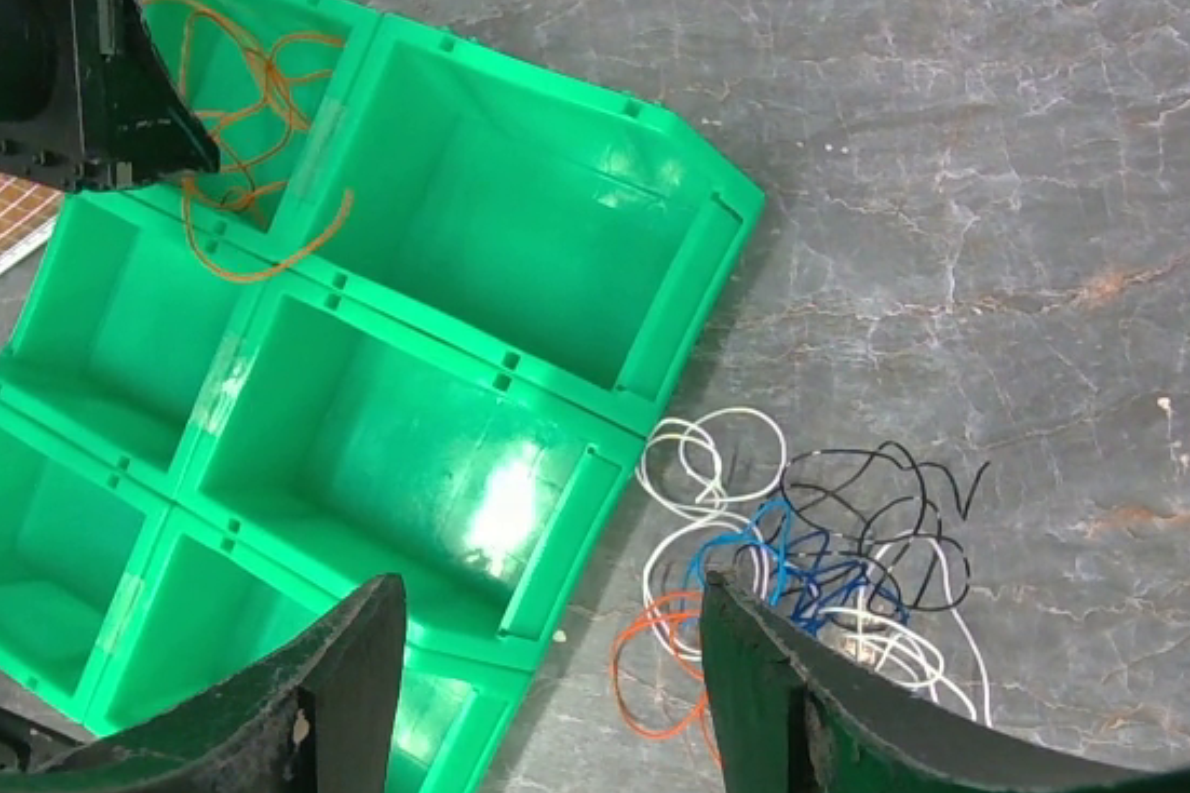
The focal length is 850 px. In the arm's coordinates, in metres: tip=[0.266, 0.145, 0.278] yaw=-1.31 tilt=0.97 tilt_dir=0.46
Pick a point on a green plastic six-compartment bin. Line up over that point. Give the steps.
Green plastic six-compartment bin: pixel (204, 454)
Spot straight below the gripper: (710, 562)
Offset right in the image ≈ -0.220 m
Offset up in the image ≈ 0.052 m
Image right, in the arm's axes = (cos(yaw), sin(yaw)) = (cos(-1.31), sin(-1.31)) = (0.258, -0.966)
Image up, in the arm's axes = (-sin(yaw), cos(yaw)) = (0.966, 0.258)
Move = offset right × image right + offset up × image up = -0.220 × (0.258, -0.966) + 0.052 × (0.966, 0.258) = (-0.007, 0.226) m
New position = tip + move = (0.266, 0.145) + (-0.007, 0.226) = (0.259, 0.371) m
Distance to move = √((-0.007)² + 0.226²) = 0.226 m
Lined up already (within 0.02 m)? 0.226 ≥ 0.02, so no
